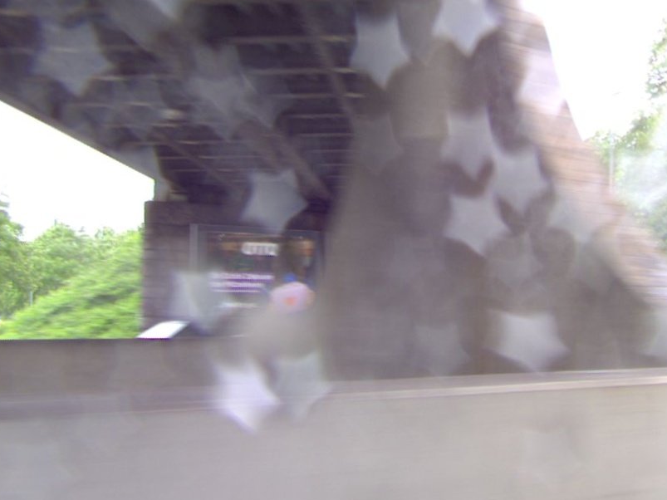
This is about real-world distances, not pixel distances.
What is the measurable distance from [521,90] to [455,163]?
80cm

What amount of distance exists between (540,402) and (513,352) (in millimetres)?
432

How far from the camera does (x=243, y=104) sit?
15163mm

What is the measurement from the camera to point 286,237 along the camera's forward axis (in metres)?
24.6

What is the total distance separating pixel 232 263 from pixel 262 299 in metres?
1.38

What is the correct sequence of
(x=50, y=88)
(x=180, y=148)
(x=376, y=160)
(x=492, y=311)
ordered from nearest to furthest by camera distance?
(x=492, y=311) < (x=376, y=160) < (x=50, y=88) < (x=180, y=148)

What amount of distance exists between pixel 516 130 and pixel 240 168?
18.9 m

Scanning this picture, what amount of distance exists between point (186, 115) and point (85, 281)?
12859 mm

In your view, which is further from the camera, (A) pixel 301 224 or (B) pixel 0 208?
(B) pixel 0 208

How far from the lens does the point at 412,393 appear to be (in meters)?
6.90

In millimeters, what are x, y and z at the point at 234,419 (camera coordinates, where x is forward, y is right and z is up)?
(10059, -1204, -2010)

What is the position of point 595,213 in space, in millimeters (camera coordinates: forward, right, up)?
(5484, 1788, 243)

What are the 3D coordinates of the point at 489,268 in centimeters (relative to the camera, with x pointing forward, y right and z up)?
(611, 118, -13)

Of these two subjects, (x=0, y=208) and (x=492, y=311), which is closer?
(x=492, y=311)

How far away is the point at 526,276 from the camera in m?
5.73

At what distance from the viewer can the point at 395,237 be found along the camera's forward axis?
7273 millimetres

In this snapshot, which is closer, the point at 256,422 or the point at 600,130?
the point at 256,422

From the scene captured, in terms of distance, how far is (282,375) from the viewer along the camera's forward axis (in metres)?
9.22

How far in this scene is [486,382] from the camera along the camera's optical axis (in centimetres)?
608

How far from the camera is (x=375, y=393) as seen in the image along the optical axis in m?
7.40

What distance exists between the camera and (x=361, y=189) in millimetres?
7734

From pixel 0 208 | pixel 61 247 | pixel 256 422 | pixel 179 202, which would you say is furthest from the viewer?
pixel 61 247

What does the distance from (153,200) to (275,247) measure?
371 centimetres
